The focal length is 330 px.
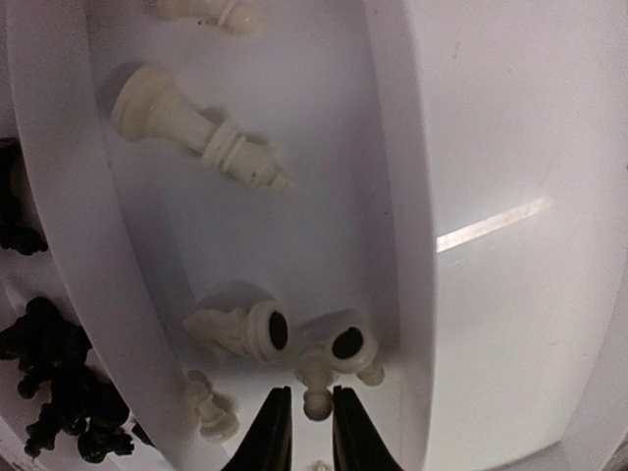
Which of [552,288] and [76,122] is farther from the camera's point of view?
[552,288]

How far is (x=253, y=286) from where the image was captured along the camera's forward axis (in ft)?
0.313

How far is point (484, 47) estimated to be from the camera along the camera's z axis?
73 millimetres

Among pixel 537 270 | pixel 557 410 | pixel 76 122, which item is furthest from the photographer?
pixel 557 410

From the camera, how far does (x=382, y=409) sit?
0.113 meters

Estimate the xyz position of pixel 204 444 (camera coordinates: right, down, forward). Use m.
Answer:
(-0.042, 0.084, 0.109)

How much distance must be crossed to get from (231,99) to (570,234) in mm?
114

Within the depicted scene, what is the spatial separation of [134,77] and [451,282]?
10.7cm

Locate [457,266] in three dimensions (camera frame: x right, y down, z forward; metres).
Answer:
(0.044, 0.011, 0.094)

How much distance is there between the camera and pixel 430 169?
85 mm

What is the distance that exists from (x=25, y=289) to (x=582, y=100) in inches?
8.30

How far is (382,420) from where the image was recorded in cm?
11.6

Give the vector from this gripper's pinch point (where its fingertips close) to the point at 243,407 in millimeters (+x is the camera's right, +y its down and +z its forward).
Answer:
(-26, 15, 19)

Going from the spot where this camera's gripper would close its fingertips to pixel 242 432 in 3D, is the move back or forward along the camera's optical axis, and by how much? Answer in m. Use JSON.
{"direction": "forward", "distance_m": 0.025}

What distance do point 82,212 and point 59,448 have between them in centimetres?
13.0

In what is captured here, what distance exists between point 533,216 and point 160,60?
0.117 m

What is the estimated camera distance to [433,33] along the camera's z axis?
0.073 m

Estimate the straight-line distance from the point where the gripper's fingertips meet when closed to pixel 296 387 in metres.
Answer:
0.016

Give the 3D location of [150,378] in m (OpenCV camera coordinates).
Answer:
(-0.049, 0.045, 0.088)

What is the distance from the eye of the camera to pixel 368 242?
3.59 inches

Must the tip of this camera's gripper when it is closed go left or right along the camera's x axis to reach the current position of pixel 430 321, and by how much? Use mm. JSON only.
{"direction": "right", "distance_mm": 38}

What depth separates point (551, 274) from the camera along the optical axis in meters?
0.095

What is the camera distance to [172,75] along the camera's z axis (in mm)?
76

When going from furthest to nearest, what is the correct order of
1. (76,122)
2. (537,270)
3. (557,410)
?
(557,410), (537,270), (76,122)

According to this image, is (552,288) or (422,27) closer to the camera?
(422,27)

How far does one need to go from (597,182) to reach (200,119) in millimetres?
126
